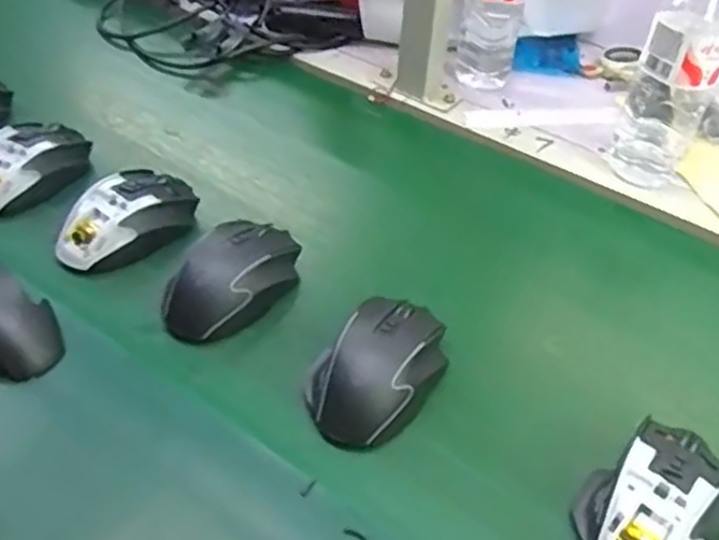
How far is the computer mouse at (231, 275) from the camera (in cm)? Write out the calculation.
Edges: (171, 335), (286, 230)
True span ≈ 11.6 cm
Span in pixels = sqrt((286 - 171)^2 + (335 - 230)^2) = 156 px
Focal length ≈ 760 px
Depth = focal length * true span / span in pixels = 760 * 11.6 / 156 = 56.5 cm
